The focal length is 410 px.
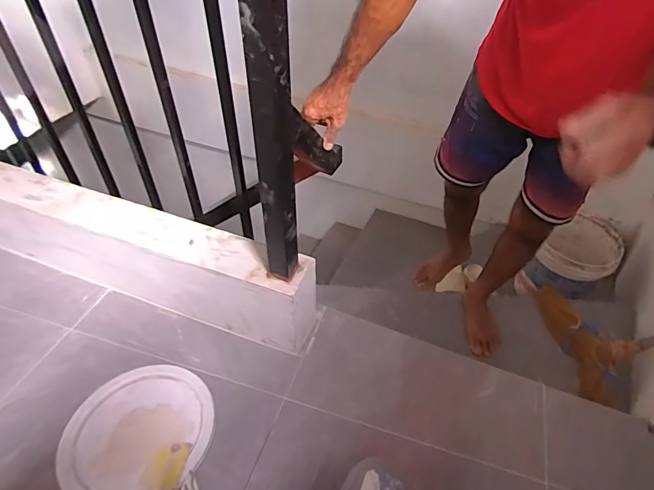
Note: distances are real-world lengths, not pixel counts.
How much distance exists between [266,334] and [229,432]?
0.237 meters

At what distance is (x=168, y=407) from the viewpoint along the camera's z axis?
3.162 ft

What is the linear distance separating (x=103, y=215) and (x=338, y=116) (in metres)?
0.703

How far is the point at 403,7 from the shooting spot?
26.28 inches

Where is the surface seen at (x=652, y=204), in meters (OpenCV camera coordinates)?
(1.314, -0.163, 1.543)

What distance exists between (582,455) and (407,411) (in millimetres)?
382

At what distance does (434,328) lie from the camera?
126.6 centimetres

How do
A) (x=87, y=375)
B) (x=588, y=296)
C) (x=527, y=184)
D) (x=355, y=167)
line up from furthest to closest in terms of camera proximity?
(x=355, y=167) → (x=588, y=296) → (x=87, y=375) → (x=527, y=184)

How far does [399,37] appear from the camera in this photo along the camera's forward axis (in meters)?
1.672

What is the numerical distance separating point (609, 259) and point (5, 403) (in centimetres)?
181.4

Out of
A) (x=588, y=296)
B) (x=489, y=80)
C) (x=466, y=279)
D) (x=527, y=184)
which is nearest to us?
(x=489, y=80)

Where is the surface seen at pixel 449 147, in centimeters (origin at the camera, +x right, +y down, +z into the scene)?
(31.3, -24.7, 101.2)

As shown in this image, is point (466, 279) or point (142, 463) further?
point (466, 279)

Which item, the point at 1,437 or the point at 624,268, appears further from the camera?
the point at 624,268

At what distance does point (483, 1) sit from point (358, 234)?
1216 mm

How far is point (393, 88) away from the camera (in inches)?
72.37

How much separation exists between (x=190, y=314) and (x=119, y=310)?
0.193 meters

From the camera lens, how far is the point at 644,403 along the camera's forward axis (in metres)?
0.979

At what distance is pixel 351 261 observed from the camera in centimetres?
211.4

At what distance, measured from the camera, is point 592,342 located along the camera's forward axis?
113.5 centimetres

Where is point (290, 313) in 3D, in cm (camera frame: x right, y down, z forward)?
(-7.7, 15.2, 93.2)

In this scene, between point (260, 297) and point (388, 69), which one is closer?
point (260, 297)

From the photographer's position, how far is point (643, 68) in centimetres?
55.2
